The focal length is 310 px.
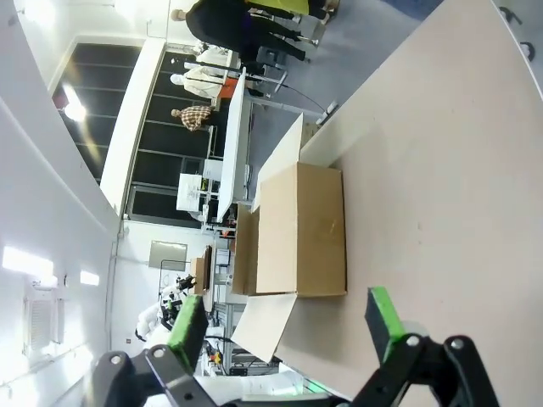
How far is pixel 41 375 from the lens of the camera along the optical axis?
191.9 centimetres

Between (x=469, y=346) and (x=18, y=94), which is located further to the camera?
(x=18, y=94)

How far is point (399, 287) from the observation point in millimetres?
410

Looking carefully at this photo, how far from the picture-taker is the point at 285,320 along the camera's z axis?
517mm

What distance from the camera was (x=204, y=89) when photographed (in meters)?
4.698

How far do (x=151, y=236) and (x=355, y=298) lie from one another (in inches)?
219.11

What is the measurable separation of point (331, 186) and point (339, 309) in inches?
9.49

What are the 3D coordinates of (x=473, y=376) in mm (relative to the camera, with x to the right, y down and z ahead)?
(63, 52, 72)

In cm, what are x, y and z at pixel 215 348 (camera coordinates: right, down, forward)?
(-46.4, 112.7, 230.0)

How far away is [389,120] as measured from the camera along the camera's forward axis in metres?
0.476

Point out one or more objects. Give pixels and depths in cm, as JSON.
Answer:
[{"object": "box", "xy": [301, 230], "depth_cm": 54.2}]

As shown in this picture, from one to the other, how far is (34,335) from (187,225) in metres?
3.886

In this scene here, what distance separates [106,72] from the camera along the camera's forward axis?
5.001 m

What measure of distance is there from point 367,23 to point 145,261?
16.990 ft

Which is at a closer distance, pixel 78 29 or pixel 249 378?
pixel 249 378

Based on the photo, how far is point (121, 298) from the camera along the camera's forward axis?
5.015m

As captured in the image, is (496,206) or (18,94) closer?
(496,206)

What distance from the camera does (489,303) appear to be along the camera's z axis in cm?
26.0
